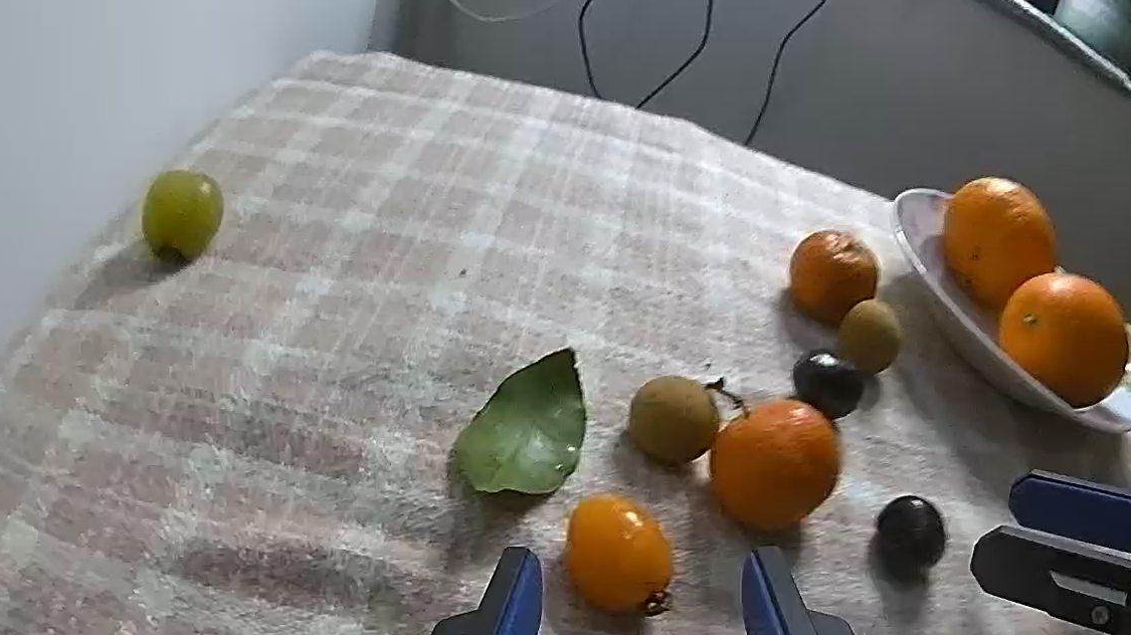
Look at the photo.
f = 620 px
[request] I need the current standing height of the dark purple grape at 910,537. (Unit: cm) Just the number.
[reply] 1.8
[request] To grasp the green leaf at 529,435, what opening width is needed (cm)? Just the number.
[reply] 3.2
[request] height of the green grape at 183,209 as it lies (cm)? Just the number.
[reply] 2.4
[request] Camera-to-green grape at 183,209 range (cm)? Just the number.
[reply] 16.4
